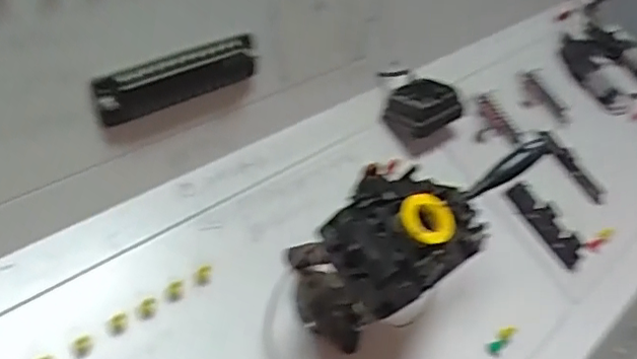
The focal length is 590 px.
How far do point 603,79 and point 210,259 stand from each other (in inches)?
33.93

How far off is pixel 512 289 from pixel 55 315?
0.545 m

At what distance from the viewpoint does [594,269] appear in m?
0.887

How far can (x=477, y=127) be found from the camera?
89.7cm

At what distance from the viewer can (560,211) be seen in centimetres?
86.7

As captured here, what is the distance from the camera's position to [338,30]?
0.747 meters

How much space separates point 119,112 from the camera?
582 millimetres

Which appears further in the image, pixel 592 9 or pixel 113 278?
pixel 592 9

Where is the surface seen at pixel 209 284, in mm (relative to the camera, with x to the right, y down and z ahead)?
(-112, 108, 605)

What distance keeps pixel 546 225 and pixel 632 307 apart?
194 mm

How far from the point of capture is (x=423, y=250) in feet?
1.590

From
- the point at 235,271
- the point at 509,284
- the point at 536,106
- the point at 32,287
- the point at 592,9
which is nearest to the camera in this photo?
the point at 32,287

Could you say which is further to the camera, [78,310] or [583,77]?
[583,77]

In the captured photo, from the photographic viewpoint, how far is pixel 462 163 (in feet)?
3.038

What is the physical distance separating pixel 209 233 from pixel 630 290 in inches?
26.13

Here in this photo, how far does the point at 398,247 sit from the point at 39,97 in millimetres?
353

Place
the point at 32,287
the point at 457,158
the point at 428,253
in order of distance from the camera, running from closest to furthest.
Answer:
the point at 428,253
the point at 32,287
the point at 457,158

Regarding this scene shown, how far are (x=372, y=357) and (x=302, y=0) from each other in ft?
1.370

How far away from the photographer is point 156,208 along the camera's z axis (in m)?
0.631

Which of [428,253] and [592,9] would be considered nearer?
[428,253]

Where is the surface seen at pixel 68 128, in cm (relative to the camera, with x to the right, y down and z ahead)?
(-24.1, -4.9, 56.6)

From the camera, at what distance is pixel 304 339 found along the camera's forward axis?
0.623 meters

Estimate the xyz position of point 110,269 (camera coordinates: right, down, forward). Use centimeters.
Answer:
(-20.5, 8.8, 58.0)
